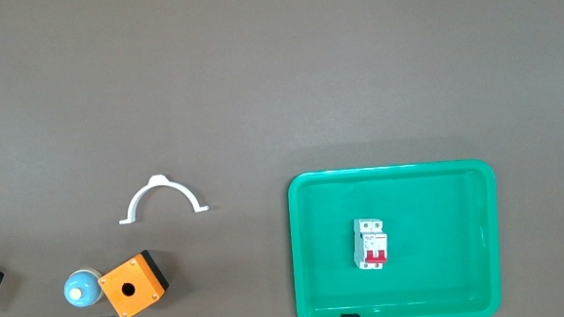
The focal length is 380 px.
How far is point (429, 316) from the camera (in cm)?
61.5
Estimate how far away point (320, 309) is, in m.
0.642
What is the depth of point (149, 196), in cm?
64.9
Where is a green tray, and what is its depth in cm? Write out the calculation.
Pixel: (302, 241)
Edge pixels: (292, 252), (499, 238)
Apparent size = √((499 − 292)² + (252 − 238)²) = 207 px
Physical size ≈ 33.8 cm
Distance from the camera = focal length × physical size / apparent size = 380 × 33.8 / 207 = 62.0 cm
